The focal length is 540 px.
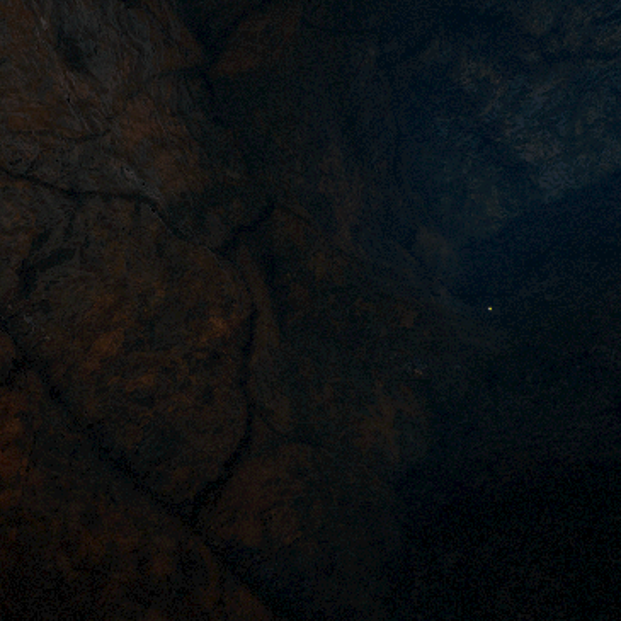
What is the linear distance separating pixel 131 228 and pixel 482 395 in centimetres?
340

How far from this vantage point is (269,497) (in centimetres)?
333

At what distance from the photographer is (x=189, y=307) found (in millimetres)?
3794

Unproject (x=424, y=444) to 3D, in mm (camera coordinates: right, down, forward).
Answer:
(940, 1156, 4825)

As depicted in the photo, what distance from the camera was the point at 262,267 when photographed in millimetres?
4986

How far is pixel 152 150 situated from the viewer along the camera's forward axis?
14.5ft

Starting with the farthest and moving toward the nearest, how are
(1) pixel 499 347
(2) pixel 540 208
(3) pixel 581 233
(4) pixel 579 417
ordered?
(2) pixel 540 208
(3) pixel 581 233
(1) pixel 499 347
(4) pixel 579 417

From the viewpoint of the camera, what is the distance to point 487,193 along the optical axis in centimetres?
1014

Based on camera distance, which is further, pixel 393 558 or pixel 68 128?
pixel 68 128

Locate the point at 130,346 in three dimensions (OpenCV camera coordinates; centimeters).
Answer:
(-117, 23, 338)

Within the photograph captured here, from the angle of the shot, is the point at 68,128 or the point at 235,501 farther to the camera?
the point at 68,128

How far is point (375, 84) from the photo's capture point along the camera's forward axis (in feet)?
27.9

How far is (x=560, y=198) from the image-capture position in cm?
944

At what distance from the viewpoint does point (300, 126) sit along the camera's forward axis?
6.39 meters

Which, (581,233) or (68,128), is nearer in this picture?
(68,128)

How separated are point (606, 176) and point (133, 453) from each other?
865cm

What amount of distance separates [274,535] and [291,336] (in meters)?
1.98

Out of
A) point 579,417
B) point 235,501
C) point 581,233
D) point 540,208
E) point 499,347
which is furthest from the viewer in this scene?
point 540,208

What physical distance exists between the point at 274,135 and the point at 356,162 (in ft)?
6.87

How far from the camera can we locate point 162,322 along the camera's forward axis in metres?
3.59

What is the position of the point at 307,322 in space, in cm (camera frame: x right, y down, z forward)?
(-6, 12, 509)

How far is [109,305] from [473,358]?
350 cm

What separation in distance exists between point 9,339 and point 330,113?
5.55 metres
